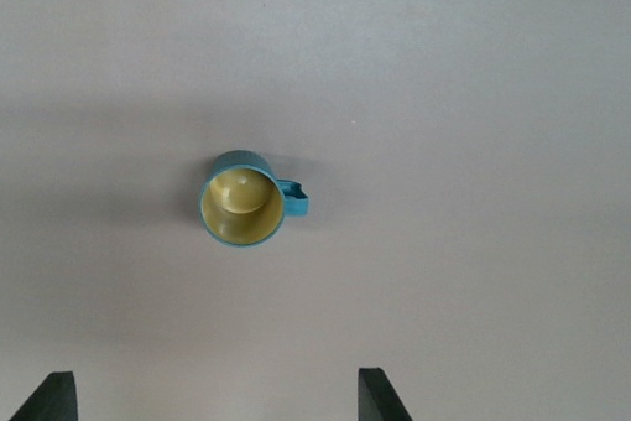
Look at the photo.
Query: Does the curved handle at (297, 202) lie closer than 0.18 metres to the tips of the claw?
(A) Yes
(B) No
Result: B
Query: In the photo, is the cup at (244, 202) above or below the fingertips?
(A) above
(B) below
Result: A
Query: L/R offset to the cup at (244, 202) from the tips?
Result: 0.009 metres right.
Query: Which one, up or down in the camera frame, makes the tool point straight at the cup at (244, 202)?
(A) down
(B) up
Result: B
